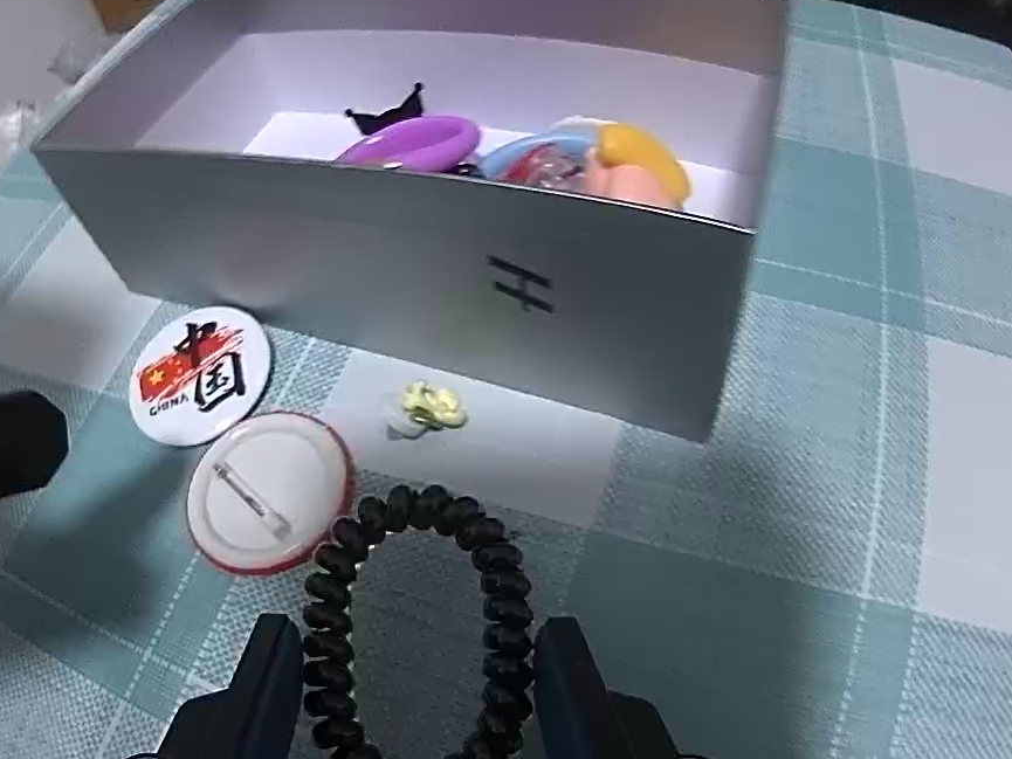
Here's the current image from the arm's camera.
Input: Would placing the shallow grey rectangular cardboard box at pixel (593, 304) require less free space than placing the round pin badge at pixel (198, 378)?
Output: No.
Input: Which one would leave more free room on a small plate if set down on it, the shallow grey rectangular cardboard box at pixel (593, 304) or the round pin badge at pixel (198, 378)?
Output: The round pin badge.
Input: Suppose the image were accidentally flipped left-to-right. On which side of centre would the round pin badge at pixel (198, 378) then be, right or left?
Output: Right.
